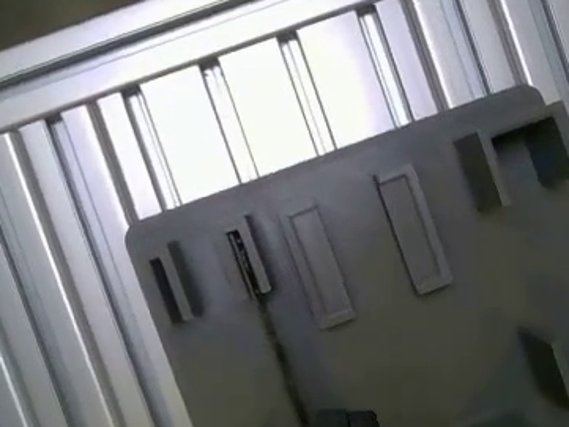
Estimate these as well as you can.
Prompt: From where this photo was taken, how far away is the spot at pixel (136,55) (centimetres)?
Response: 30.2 cm

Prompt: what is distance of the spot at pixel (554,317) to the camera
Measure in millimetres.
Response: 288 mm

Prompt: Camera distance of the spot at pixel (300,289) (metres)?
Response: 0.290 m

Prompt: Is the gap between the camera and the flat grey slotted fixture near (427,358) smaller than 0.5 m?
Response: Yes

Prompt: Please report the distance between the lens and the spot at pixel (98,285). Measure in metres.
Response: 0.299 m

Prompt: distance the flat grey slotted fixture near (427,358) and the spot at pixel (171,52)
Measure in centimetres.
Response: 19.0 cm

